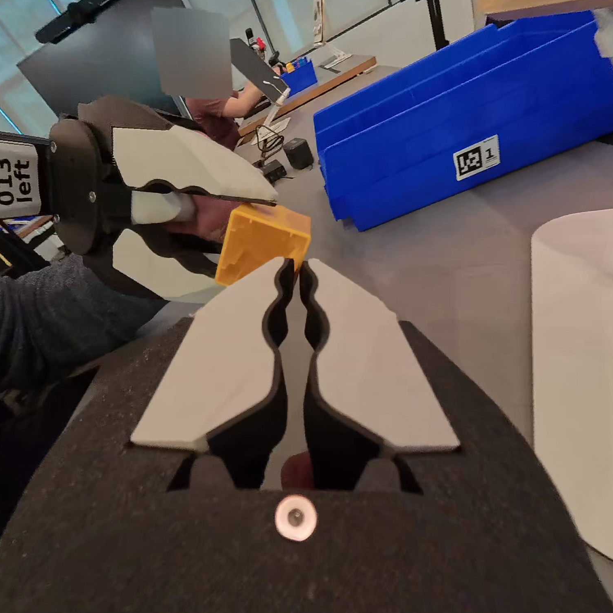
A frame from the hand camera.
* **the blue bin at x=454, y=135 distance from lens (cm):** 30
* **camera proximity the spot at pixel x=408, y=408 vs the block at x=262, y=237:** spot at pixel x=408, y=408
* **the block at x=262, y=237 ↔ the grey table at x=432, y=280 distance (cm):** 19
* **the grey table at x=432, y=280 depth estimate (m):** 0.27
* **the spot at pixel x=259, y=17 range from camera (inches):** 155
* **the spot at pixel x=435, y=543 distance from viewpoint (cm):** 5
